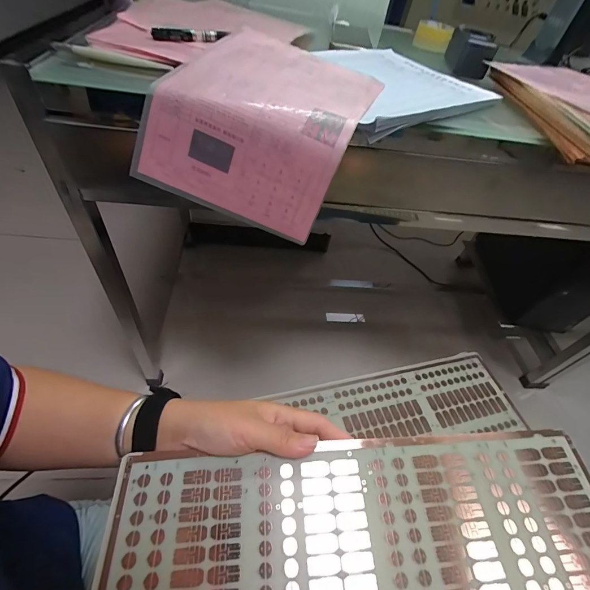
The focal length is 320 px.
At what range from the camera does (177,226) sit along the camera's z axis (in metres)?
0.836

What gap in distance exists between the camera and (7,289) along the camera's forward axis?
1310 mm

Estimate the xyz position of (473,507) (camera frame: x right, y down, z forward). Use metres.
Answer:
(0.136, 0.162, 0.243)

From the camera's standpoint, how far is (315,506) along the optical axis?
23.7 centimetres

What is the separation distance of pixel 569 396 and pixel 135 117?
1316 millimetres

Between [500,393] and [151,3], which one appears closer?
[500,393]

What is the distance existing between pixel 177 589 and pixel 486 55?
0.752m

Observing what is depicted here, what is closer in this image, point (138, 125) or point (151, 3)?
point (138, 125)

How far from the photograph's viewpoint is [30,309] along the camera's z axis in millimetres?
1384

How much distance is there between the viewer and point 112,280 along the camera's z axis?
61.8 centimetres

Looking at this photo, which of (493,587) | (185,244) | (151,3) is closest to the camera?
(493,587)

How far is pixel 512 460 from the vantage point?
0.265 meters

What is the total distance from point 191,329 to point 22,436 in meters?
0.750

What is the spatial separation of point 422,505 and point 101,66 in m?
0.536

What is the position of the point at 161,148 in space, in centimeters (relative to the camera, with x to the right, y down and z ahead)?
(-15.1, -16.5, 36.0)

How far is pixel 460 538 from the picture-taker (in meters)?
0.231

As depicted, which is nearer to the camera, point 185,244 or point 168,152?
point 168,152

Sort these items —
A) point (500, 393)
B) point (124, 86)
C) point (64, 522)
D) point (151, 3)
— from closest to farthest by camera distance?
point (124, 86) < point (64, 522) < point (500, 393) < point (151, 3)

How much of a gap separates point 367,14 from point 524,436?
0.890 m

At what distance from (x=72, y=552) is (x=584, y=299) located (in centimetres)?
123.3

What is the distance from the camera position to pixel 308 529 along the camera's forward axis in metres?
0.227

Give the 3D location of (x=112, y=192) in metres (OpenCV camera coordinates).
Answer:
(-0.246, -0.137, 0.429)

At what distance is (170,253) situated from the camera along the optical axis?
0.889 meters
